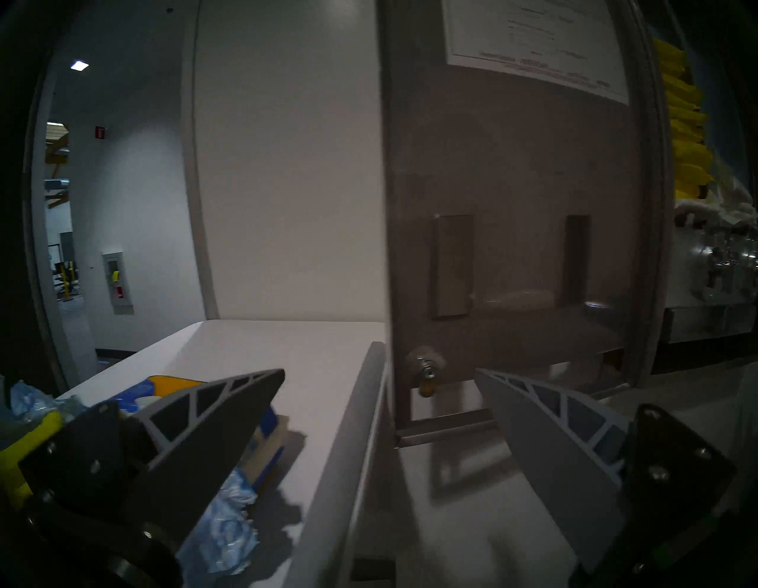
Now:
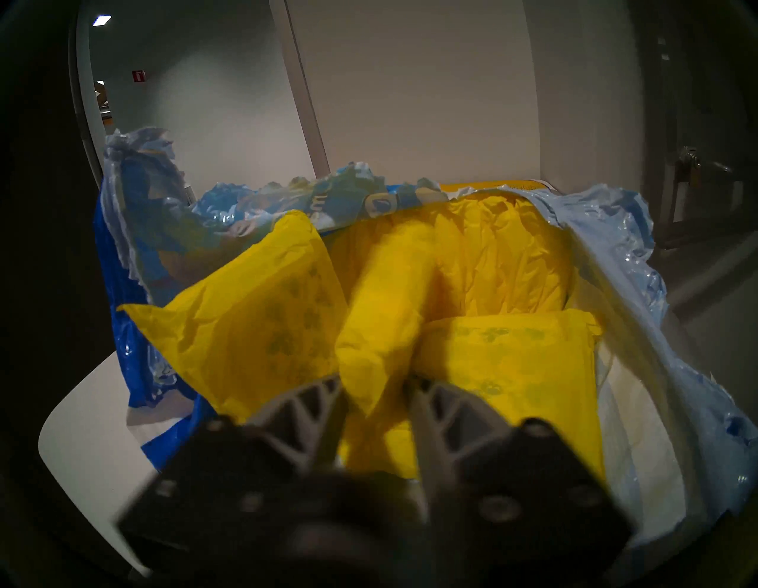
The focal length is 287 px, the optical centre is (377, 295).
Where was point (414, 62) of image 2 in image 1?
[291, 212]
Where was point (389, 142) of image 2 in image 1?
[266, 276]
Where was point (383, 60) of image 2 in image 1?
[266, 206]
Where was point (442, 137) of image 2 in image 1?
[311, 278]
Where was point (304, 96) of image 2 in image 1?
[198, 223]
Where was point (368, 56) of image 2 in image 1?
[254, 200]
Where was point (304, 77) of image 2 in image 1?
[200, 207]
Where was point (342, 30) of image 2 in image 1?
[235, 173]
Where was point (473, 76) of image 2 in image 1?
[339, 231]
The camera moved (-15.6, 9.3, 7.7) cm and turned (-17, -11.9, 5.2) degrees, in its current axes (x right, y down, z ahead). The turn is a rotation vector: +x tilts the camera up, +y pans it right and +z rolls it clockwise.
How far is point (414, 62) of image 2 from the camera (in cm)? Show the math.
Same point in image 1: (291, 212)
Lens distortion: too large to triangulate
Estimated depth ≈ 48.5 cm
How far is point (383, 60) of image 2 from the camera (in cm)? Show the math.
Same point in image 1: (266, 206)
Lens distortion: too large to triangulate
Estimated depth ≈ 49.4 cm
